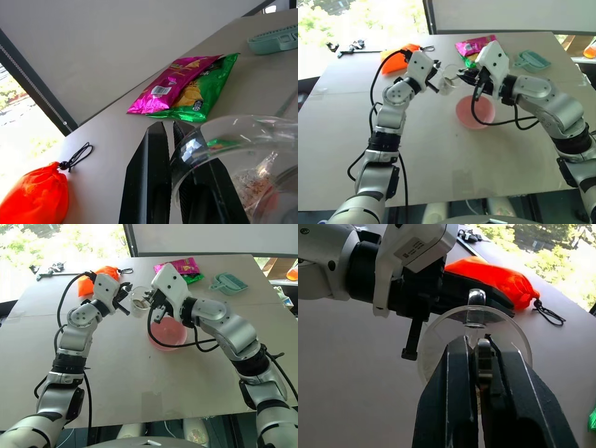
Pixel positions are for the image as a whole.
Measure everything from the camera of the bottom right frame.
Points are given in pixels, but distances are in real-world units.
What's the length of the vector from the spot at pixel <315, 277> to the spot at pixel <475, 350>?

16.1cm

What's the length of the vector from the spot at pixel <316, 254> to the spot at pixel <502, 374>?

17.0cm

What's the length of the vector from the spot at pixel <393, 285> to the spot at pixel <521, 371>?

14.1cm

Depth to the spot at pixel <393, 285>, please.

18.7cm

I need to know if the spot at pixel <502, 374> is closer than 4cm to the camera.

No

